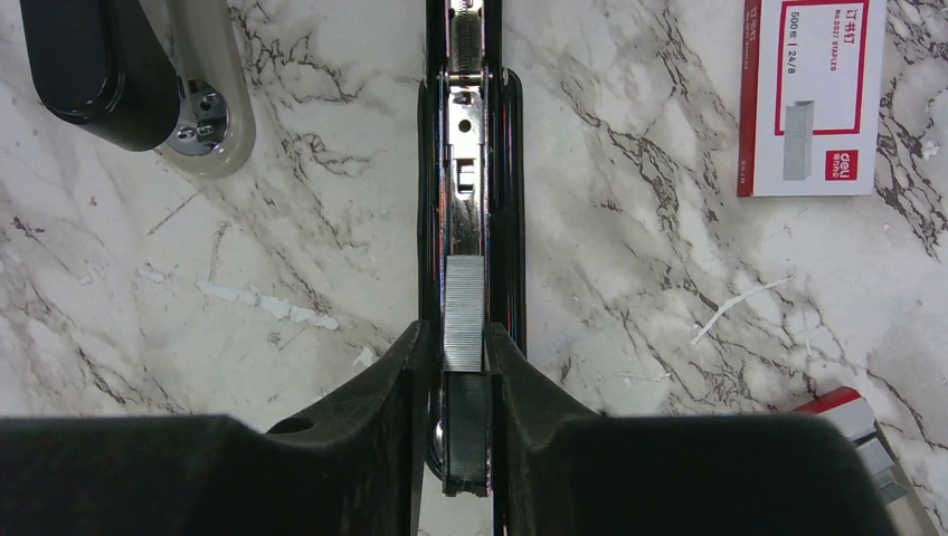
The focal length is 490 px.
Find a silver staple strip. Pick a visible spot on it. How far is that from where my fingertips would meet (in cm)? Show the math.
Where the fingertips would meet: pixel (459, 332), depth ≈ 14.9 cm
Silver staple strip: pixel (465, 265), depth ≈ 15.6 cm
Forward = object depth - fingertip depth = 15.6 - 14.9 = 0.7 cm
Right of the fingertips ≈ 0.2 cm
Down from the fingertips ≈ -2.1 cm
Distance = √(forward² + right² + down²) = √(0.7² + 0.2² + (-2.1)²) = 2.2 cm
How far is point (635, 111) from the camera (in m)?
0.17
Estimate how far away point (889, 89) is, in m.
0.17
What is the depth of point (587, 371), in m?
0.18
